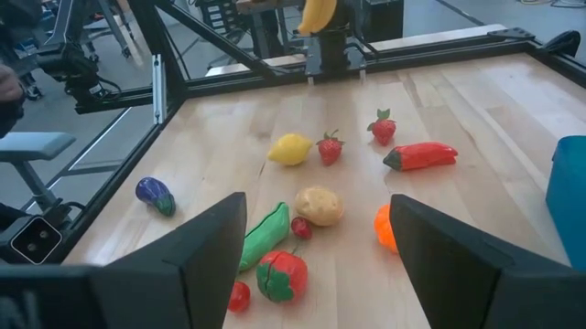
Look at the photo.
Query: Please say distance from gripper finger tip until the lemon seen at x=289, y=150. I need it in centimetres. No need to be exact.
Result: 30
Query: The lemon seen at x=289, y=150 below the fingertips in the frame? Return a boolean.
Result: false
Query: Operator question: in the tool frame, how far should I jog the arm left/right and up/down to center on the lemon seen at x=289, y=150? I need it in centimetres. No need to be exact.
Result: left 1, down 7
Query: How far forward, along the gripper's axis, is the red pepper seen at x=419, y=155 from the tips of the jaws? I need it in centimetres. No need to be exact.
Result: 24
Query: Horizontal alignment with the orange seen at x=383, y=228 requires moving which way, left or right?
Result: right
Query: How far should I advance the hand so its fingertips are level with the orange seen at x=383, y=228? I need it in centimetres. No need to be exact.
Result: 14
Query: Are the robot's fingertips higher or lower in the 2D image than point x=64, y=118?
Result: lower
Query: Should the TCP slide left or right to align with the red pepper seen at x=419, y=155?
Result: right
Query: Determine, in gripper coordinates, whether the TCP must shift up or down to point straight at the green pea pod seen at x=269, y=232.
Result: down
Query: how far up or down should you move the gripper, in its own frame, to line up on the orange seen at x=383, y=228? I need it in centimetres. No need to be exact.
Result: down 10
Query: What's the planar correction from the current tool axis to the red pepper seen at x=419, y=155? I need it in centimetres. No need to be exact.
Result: right 14, down 6
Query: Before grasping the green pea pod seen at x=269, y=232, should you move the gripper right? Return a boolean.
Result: false
